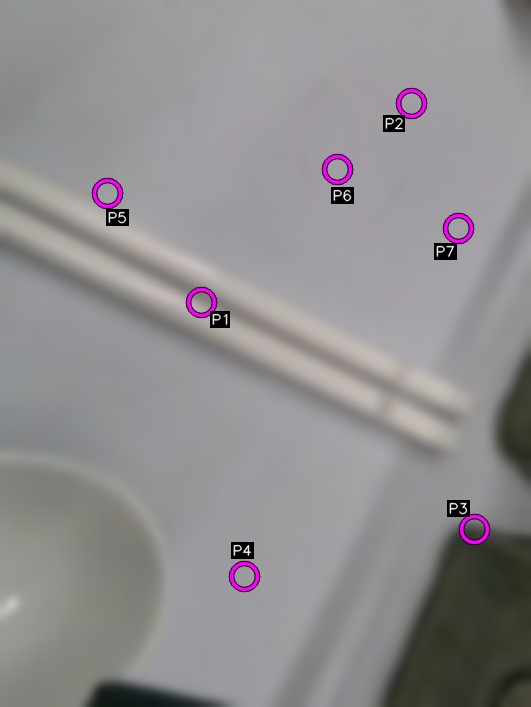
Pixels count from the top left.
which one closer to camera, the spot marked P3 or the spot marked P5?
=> Between the spot marked P3 and the spot marked P5, the lens is nearest to the spot marked P5.
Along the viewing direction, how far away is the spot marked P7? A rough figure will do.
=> The z-distance from the camera to the spot marked P7 is 25cm.
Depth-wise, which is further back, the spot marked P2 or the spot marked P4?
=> Of the two, the spot marked P2 and the spot marked P4, the farther is the spot marked P2.
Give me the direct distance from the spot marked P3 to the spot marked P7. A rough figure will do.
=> The Euclidean distance from the spot marked P3 to the spot marked P7 measures 8cm.
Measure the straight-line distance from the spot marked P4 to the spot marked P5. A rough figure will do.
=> The vector from the spot marked P4 to the spot marked P5 has a length of 9cm.
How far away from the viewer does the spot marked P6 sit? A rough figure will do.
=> Judging by eye, the spot marked P6 is 21cm from the camera.
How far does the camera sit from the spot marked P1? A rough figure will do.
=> Judging by eye, the spot marked P1 is 19cm from the camera.
